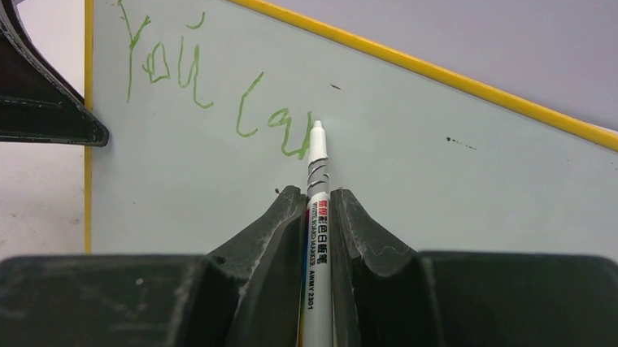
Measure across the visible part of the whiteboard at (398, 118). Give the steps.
Real size ~ 30.9 cm
Edge pixels: (88, 104), (594, 127)
Size in the image = sqrt((594 - 88)**2 + (127 - 104)**2) = 507 px
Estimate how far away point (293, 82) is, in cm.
19.7
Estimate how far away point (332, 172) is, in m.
0.203
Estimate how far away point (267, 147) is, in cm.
21.4
